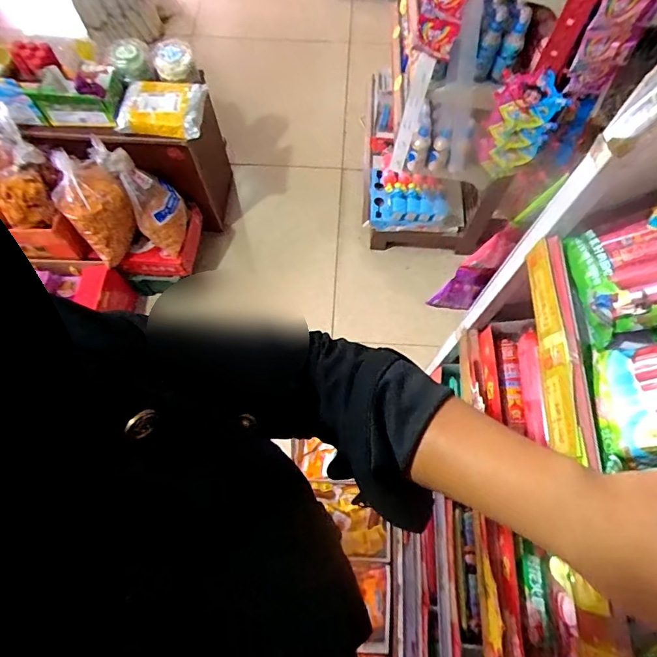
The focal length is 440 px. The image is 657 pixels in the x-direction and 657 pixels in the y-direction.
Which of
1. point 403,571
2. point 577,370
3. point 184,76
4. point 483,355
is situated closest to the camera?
point 577,370

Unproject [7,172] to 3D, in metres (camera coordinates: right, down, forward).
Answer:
(-0.956, -0.465, 1.325)

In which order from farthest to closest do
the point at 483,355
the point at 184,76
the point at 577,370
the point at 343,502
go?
the point at 184,76
the point at 343,502
the point at 483,355
the point at 577,370

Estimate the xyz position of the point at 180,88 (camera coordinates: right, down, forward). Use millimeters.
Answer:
(-493, -799, 1480)

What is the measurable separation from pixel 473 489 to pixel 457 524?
45.1 cm

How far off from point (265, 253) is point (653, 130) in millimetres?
1821

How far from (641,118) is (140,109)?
1.500m

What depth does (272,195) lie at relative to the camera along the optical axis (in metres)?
1.971

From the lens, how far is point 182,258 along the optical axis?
5.288ft

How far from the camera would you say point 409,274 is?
182.2cm

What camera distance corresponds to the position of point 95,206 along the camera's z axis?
1383 millimetres

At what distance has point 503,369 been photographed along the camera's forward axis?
21.81 inches

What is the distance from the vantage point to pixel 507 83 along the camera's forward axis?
41.85 inches

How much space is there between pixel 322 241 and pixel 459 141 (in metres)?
0.829

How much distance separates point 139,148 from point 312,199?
0.736 metres

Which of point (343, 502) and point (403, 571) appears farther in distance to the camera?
point (343, 502)

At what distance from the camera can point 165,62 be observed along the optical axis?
1481 millimetres

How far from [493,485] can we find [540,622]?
27.3 centimetres

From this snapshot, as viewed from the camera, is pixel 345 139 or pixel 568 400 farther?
pixel 345 139

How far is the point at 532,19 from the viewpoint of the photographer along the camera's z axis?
0.971 meters

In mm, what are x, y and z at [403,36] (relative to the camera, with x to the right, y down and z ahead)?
(249, -974, 1483)

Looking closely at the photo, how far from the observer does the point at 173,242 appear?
1559mm

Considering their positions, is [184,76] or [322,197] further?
[322,197]
